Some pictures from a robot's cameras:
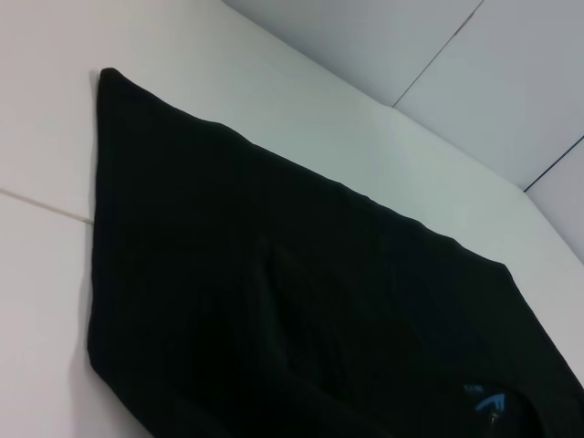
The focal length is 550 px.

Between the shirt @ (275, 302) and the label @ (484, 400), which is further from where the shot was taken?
label

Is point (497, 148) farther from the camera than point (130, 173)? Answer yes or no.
yes

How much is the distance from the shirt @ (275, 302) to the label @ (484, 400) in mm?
196

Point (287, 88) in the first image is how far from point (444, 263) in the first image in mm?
292

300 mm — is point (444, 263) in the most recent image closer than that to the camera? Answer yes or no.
no

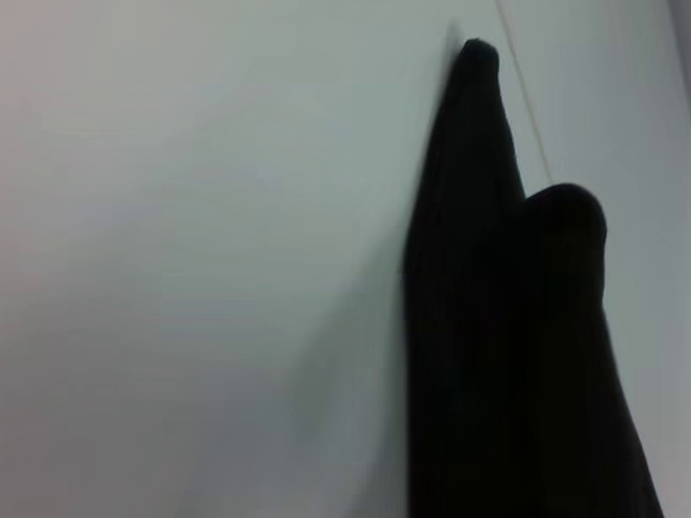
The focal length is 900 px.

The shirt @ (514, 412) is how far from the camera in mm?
251

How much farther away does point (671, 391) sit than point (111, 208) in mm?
469

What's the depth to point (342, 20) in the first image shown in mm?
858

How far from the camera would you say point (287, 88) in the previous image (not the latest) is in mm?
701

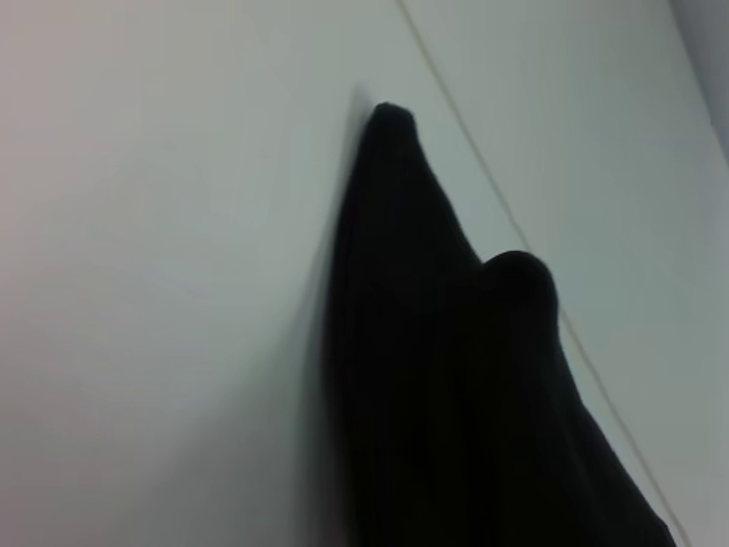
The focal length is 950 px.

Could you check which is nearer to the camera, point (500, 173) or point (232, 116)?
point (232, 116)

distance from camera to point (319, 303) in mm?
230

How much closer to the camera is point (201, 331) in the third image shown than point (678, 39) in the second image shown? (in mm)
718

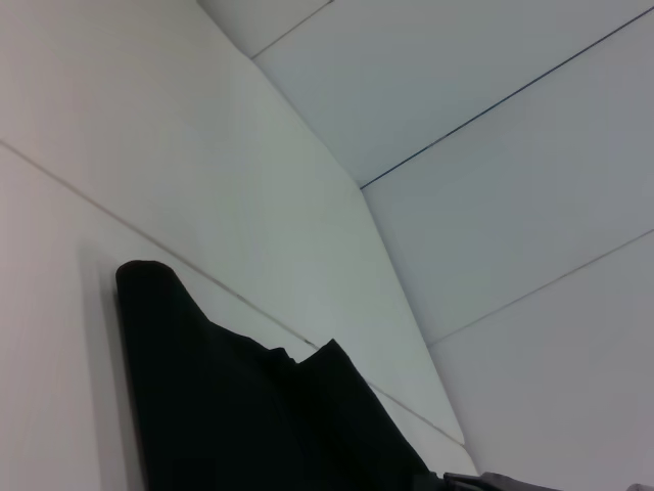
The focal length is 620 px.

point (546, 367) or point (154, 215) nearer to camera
point (154, 215)

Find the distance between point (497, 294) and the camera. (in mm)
1044

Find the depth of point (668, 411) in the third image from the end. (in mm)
585

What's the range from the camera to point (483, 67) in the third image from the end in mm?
291

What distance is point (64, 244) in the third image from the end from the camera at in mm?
130

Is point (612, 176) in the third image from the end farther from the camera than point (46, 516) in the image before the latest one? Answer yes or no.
yes

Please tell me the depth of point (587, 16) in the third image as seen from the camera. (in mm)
558

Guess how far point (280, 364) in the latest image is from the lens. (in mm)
472

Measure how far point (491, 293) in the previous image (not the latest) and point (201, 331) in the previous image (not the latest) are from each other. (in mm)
103

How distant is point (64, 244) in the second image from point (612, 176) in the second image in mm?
434

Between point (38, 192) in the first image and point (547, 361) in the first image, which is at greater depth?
point (547, 361) in the first image

